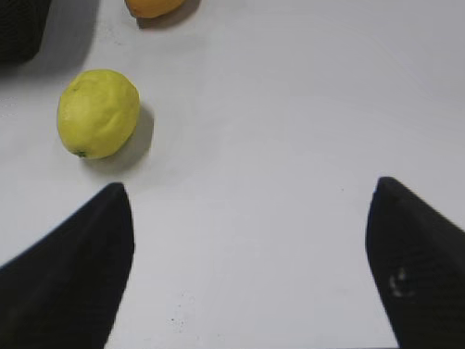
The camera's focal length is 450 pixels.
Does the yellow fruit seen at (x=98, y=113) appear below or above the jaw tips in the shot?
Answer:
above
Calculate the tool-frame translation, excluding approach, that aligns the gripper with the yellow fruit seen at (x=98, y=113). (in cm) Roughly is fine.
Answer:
left by 12 cm; down by 7 cm
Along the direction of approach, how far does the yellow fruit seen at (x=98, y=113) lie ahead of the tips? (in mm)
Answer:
249 mm
